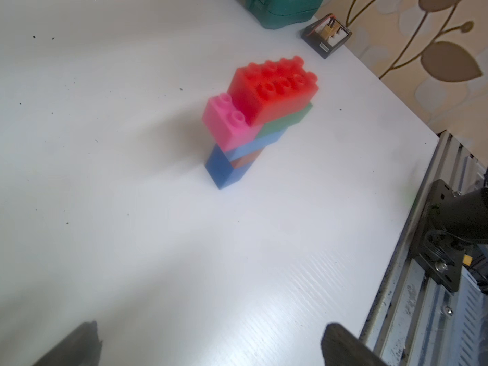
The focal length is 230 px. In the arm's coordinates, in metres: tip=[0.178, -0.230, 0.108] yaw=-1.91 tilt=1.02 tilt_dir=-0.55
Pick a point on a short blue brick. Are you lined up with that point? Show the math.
Short blue brick: at (224, 174)
Where the gripper would land if lowered straight down: (170, 338)
Offset right in the picture ≈ 0.037 m
Offset up in the picture ≈ 0.133 m
Picture right, in the arm's axes = (cos(yaw), sin(yaw)) = (cos(-1.91), sin(-1.91)) = (-0.333, -0.943)
Picture up, in the arm's axes = (-sin(yaw), cos(yaw)) = (0.943, -0.333)
Move = offset right × picture right + offset up × picture up = 0.037 × (-0.333, -0.943) + 0.133 × (0.943, -0.333) = (0.113, -0.079) m
Goal = tip + move = (0.178, -0.230) + (0.113, -0.079) = (0.291, -0.309) m
Distance to move = √(0.113² + (-0.079)²) = 0.138 m
Lined up (within 0.02 m)? 0.138 ≥ 0.02, so no
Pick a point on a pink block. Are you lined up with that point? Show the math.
Pink block: at (224, 120)
Where the gripper would land if lowered straight down: (170, 338)
Offset right in the picture ≈ 0.012 m
Offset up in the picture ≈ 0.128 m
Picture right, in the arm's axes = (cos(yaw), sin(yaw)) = (cos(-1.91), sin(-1.91)) = (-0.333, -0.943)
Picture up, in the arm's axes = (-sin(yaw), cos(yaw)) = (0.943, -0.333)
Move = offset right × picture right + offset up × picture up = 0.012 × (-0.333, -0.943) + 0.128 × (0.943, -0.333) = (0.117, -0.054) m
Goal = tip + move = (0.178, -0.230) + (0.117, -0.054) = (0.295, -0.284) m
Distance to move = √(0.117² + (-0.054)²) = 0.129 m
Lined up (within 0.02 m)? 0.129 ≥ 0.02, so no
